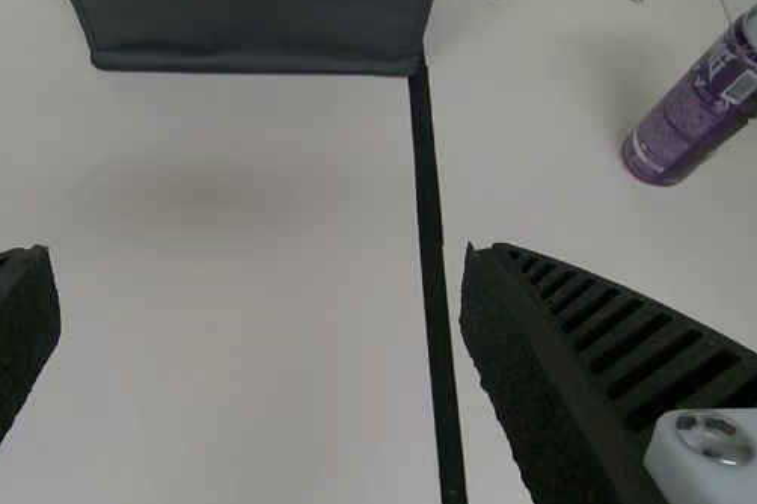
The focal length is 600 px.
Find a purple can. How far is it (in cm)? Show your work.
Location: (694, 112)
Endpoints: (687, 69), (745, 123)
Size in the image = √((745 - 687)² + (123 - 69)²) = 79 px
True size ≈ 5.3 cm
Distance from the camera = focal length × true size / size in the image = 600 × 5.3 / 79 = 40.3 cm
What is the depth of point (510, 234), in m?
0.48
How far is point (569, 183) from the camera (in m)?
0.50
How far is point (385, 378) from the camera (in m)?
0.43
